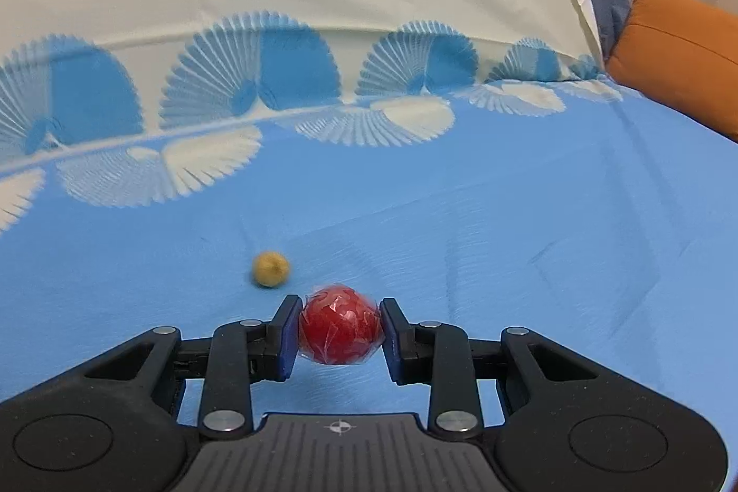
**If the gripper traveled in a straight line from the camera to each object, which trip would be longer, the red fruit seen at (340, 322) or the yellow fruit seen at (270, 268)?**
the yellow fruit

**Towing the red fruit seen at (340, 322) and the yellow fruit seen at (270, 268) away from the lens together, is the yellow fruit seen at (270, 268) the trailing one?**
no

